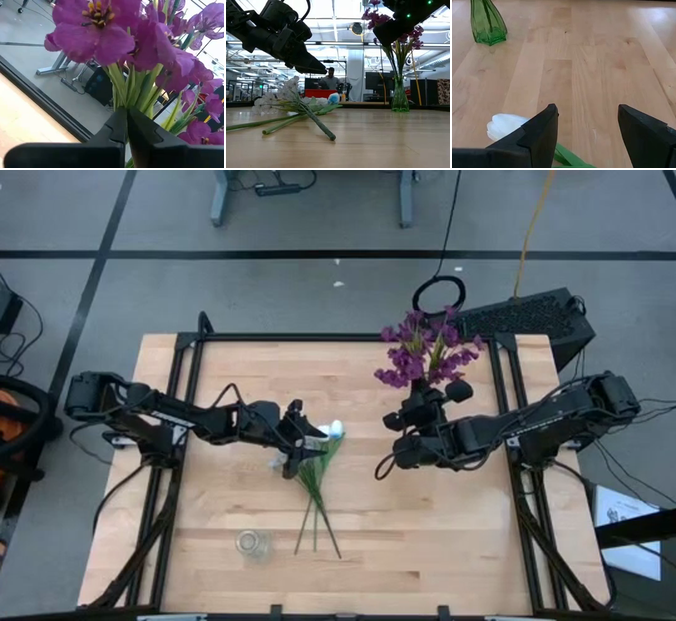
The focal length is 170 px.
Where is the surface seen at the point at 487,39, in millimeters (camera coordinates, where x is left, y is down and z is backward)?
(142, -83, -332)

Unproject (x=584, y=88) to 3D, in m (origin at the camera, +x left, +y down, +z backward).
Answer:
(-0.031, 0.006, -0.265)

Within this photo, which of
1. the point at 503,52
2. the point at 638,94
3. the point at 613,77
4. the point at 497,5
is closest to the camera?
the point at 638,94

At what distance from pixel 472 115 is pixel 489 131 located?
3.39 inches

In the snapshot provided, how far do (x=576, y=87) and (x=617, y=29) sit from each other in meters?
0.204

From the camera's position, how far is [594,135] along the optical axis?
21.1 cm

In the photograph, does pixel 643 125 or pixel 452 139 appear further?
pixel 452 139

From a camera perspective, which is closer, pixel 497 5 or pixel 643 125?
pixel 643 125

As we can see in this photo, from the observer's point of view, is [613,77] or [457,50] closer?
[613,77]

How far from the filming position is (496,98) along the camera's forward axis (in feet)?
0.826

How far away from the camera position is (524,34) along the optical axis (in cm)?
36.7

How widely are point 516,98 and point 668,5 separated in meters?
0.505

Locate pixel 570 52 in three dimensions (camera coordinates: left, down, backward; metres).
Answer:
(-0.012, -0.059, -0.326)

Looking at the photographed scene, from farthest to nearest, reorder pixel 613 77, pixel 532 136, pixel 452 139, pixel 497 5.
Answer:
pixel 497 5
pixel 613 77
pixel 452 139
pixel 532 136

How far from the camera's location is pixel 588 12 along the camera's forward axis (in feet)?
1.464

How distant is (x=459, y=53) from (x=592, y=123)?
27.1 cm

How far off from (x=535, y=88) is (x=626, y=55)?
18.0 centimetres

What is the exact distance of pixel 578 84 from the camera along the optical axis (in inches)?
10.60

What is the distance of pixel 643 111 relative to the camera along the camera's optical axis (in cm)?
23.4

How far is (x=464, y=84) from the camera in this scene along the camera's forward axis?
269 millimetres

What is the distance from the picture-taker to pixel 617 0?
19.72 inches

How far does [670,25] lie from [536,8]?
0.337 meters

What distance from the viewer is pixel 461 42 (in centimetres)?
34.8
